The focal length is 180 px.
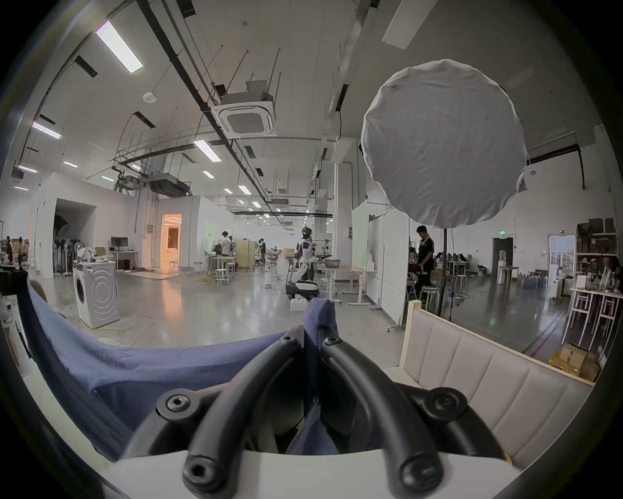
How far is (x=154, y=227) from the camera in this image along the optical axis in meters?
5.720

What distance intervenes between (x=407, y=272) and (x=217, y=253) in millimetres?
5560

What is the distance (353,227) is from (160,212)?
742.3cm

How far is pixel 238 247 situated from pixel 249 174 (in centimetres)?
273.3

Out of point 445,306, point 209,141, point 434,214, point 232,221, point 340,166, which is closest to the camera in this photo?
point 434,214

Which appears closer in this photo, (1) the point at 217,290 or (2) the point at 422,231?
(2) the point at 422,231

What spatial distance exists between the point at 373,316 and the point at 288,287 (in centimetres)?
185.4

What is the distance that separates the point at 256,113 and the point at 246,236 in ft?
17.603

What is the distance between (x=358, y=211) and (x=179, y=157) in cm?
699.4

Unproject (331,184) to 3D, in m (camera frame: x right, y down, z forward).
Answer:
(0.773, -2.566, 6.931)

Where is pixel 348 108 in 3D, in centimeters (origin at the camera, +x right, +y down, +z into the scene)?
(106.1, -405.5, 423.7)

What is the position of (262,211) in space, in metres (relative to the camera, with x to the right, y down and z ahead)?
(-1.985, -1.541, 7.134)

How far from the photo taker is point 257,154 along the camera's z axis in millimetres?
6902

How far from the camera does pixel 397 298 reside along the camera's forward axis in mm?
2505

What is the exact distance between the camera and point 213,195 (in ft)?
23.196

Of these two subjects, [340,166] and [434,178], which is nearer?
[434,178]

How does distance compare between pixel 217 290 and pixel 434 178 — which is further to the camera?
pixel 217 290

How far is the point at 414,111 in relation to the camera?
541mm

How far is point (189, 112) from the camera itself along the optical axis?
3750 millimetres

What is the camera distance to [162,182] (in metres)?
4.802

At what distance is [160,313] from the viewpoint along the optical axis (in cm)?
231.9

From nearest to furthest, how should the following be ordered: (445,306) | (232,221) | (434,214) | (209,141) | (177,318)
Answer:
1. (434,214)
2. (177,318)
3. (445,306)
4. (209,141)
5. (232,221)

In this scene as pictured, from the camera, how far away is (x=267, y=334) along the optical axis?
2272mm
